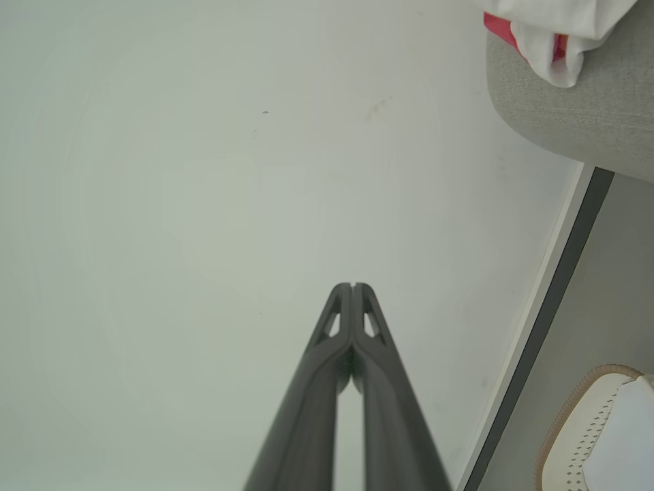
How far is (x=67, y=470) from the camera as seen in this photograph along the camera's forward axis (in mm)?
832

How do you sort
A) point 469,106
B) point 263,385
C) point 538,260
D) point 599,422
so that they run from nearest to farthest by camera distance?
point 599,422
point 469,106
point 538,260
point 263,385

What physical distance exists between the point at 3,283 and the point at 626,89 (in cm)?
90.9

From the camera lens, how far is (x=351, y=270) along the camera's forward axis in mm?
609

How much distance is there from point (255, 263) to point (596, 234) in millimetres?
635

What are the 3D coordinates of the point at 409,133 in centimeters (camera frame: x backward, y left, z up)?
(-52.3, -12.7, 17.5)

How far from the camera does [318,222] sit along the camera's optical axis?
579 mm

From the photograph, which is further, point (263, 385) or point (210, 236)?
point (263, 385)

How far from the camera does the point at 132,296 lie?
0.642m

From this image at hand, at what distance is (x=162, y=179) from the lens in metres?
0.562

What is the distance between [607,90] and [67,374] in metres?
0.967

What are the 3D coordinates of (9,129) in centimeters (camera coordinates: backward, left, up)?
(-53.6, 48.3, 17.6)

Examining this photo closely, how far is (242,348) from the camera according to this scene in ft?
2.227

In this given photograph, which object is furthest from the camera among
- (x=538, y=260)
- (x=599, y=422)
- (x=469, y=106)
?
(x=538, y=260)

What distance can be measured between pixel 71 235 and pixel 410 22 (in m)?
0.640

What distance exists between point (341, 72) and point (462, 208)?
288mm

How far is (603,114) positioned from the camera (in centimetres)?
20.7

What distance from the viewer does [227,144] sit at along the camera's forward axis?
0.540 m

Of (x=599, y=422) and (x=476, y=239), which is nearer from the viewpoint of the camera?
(x=599, y=422)

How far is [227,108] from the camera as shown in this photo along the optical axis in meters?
0.522

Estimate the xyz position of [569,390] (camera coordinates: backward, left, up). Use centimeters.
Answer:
(-57.8, -47.2, -28.1)

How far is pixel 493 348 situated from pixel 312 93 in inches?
23.59

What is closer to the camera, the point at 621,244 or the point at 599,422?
the point at 599,422
